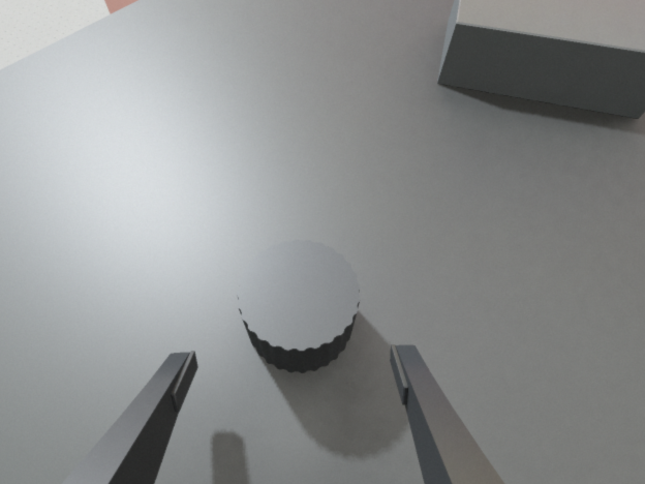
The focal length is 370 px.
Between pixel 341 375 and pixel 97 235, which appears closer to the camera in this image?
pixel 341 375

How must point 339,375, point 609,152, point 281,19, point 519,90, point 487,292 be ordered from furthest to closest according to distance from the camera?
point 281,19
point 519,90
point 609,152
point 487,292
point 339,375

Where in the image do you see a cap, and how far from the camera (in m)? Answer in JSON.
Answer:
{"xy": [299, 304], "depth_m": 0.129}

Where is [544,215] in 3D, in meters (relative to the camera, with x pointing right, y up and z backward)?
(0.114, 0.013, -0.192)

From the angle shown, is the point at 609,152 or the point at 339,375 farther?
the point at 609,152

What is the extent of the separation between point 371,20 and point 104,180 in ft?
0.781

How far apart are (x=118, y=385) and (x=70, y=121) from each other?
16.9 centimetres

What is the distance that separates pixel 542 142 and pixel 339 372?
0.185 meters

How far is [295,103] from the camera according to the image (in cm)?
23.8

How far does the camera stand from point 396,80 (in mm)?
256

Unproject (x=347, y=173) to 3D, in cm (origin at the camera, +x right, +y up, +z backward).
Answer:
(1.4, 3.8, -20.5)

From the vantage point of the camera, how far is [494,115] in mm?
237

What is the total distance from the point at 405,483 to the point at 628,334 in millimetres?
114

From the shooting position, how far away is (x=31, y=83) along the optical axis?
0.794 ft

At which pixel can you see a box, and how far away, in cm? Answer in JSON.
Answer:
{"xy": [561, 41], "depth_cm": 21.6}

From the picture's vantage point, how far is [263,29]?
0.289m

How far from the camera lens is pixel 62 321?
0.151m

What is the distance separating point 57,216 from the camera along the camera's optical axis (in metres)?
0.182

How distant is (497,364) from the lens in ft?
0.484
